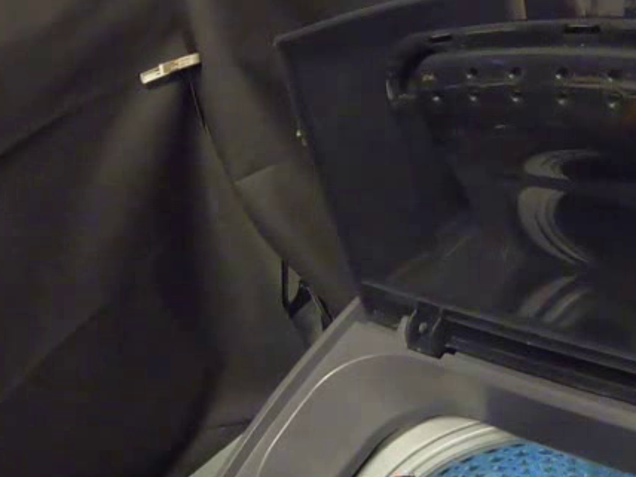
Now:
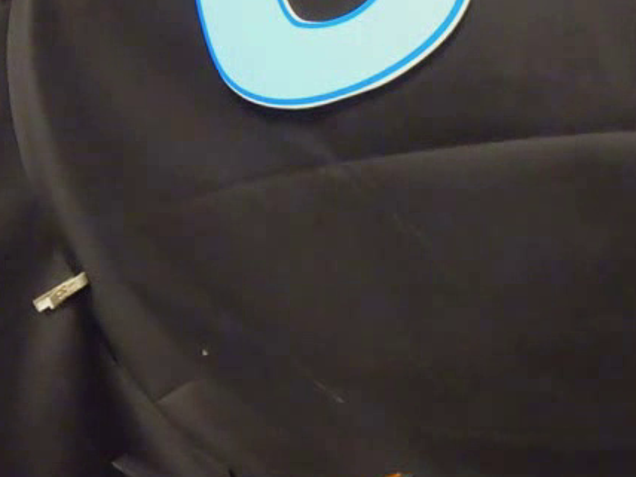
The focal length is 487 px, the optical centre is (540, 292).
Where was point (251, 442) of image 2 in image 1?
[322, 232]
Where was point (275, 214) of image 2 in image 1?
out of view
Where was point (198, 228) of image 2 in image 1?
out of view
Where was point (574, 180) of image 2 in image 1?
out of view
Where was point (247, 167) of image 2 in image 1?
out of view
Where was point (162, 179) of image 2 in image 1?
out of view
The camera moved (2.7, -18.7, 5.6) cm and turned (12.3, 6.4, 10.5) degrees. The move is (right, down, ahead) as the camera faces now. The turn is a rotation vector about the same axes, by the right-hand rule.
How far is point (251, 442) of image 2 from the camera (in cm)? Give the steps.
In image 1: (322, 232)
Lens distortion: too large to triangulate
Depth by eye: about 75.6 cm
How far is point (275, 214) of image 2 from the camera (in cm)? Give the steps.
In image 1: out of view, so can't triangulate
Depth by eye: about 44.7 cm
